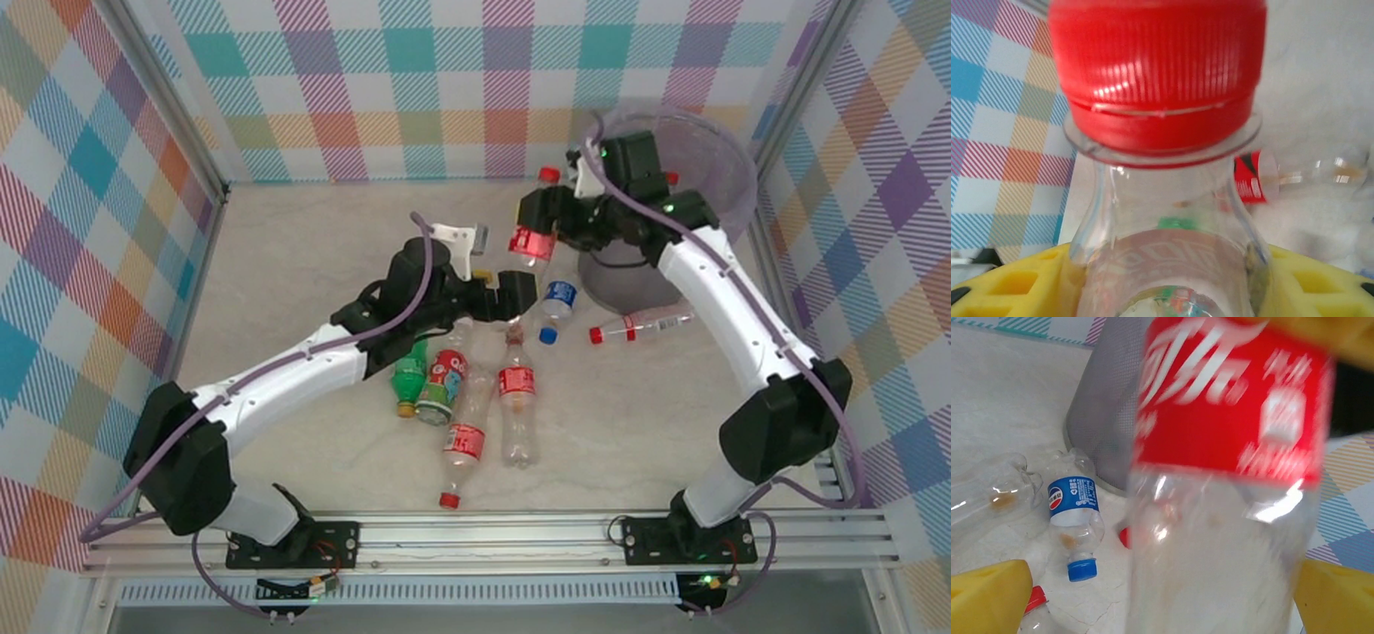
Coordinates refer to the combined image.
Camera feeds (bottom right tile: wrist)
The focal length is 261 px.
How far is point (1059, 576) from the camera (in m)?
0.298
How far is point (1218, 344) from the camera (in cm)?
6.9
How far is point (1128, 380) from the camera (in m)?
0.272
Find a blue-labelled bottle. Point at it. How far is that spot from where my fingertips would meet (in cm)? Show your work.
Where the fingertips would meet: at (1161, 574), depth ≈ 9.3 cm
Blue-labelled bottle: at (1072, 507), depth ≈ 28.7 cm
Ahead = object depth - fingertip depth = 28.7 - 9.3 = 19.4 cm
Right of the fingertips ≈ -9.6 cm
Down from the fingertips ≈ 0.0 cm
Total distance = √(ahead² + right² + down²) = √(19.4² + (-9.6)² + 0.0²) = 21.6 cm
